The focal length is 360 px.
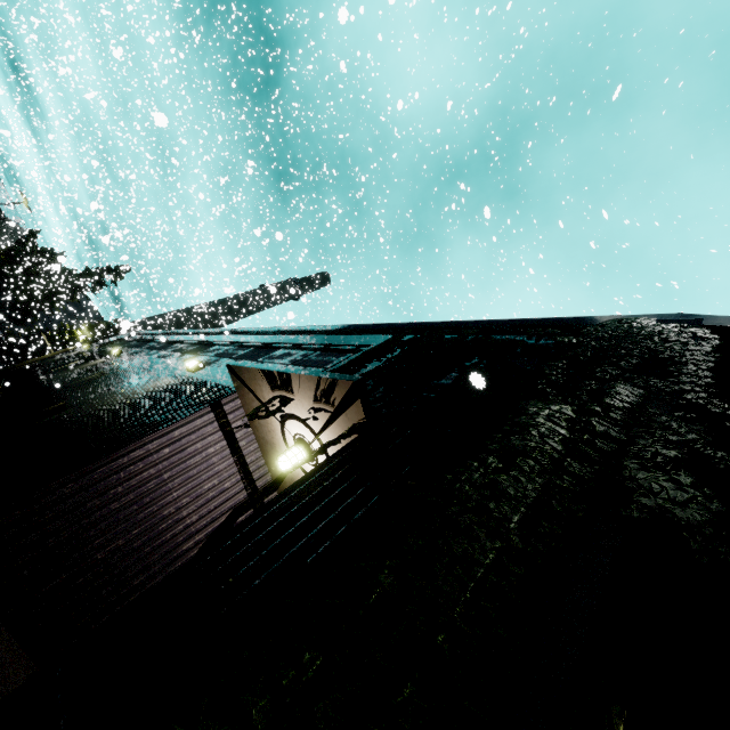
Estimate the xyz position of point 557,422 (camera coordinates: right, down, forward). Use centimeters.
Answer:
(121, 36, 230)

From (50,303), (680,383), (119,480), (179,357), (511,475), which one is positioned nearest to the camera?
(511,475)

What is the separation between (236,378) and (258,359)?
2.68m

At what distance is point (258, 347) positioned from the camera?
9383 millimetres

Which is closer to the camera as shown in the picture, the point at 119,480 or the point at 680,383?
the point at 680,383

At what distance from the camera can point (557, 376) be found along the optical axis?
3.07m

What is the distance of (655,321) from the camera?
3.71m

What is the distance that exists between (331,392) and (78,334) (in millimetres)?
63777

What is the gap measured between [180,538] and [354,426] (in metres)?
3.65

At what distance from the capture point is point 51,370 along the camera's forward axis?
50.4 feet

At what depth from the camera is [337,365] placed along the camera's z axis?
573cm

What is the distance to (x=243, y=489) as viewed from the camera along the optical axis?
19.5 ft

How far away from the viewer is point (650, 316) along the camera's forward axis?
3.95 metres

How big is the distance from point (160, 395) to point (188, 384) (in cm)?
52

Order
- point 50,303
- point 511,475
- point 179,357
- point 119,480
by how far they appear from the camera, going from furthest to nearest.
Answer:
1. point 50,303
2. point 179,357
3. point 119,480
4. point 511,475

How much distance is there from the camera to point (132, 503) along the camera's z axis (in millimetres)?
4871

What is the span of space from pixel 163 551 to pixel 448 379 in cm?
465

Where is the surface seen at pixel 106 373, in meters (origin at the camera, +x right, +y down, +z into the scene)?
(-7.55, 0.25, 10.66)

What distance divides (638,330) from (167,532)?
20.6 ft

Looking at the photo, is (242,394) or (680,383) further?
(242,394)

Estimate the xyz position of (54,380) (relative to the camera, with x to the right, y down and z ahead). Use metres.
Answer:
(-10.60, 0.53, 12.45)

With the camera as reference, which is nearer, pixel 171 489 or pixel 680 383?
pixel 680 383

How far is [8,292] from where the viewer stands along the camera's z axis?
39344 mm
